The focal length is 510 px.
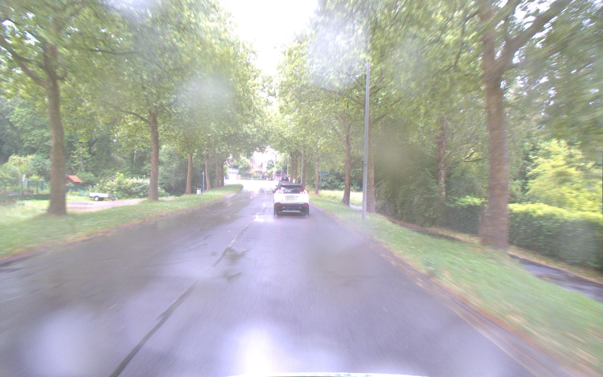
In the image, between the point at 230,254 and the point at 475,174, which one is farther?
the point at 475,174

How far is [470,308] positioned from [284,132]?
64797mm

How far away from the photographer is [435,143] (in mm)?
40213

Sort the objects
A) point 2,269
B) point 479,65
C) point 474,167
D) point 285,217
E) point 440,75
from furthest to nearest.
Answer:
point 474,167
point 285,217
point 440,75
point 479,65
point 2,269

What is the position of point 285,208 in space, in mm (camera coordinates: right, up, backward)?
(-1070, -1091, -25191)

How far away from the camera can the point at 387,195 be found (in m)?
46.1

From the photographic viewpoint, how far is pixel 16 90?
78.2 ft

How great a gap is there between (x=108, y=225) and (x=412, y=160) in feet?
86.0

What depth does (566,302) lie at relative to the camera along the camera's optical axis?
616 centimetres

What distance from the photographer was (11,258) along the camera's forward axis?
31.4 ft

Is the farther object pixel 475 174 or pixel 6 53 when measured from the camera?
pixel 475 174

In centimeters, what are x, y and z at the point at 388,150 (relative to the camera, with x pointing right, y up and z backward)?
(653, 265, -4037)

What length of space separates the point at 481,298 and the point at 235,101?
110 ft

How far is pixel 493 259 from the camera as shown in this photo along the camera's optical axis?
35.6ft

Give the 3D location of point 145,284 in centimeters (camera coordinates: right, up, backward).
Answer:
(-236, -138, -744)

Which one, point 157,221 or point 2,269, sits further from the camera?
point 157,221

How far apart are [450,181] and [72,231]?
27441mm

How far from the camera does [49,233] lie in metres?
12.5

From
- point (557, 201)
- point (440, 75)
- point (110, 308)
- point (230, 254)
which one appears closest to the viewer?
point (110, 308)

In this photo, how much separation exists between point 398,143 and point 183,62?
81.7 ft

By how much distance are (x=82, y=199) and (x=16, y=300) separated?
5073cm

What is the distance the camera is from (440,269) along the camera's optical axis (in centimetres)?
846

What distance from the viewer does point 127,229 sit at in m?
16.1
